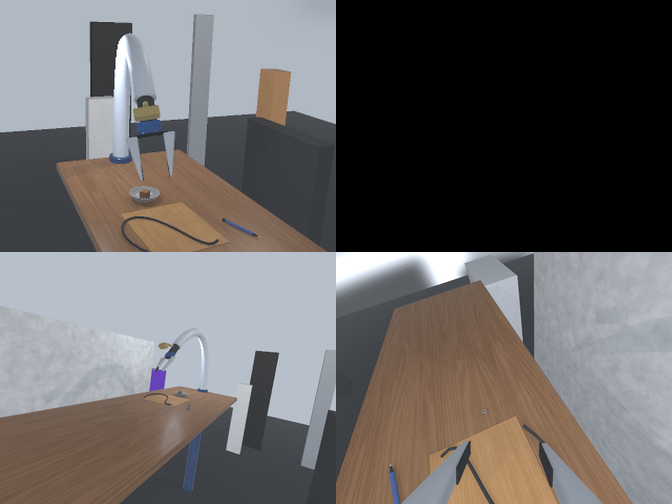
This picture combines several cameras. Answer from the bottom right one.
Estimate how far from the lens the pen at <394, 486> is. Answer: 27.8 centimeters
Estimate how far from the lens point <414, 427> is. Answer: 35.5 centimeters
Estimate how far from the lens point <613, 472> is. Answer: 89.7 centimeters
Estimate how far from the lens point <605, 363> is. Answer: 63.1 centimeters
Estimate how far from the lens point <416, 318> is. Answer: 70.1 centimeters
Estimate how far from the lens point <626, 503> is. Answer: 21.7 centimeters
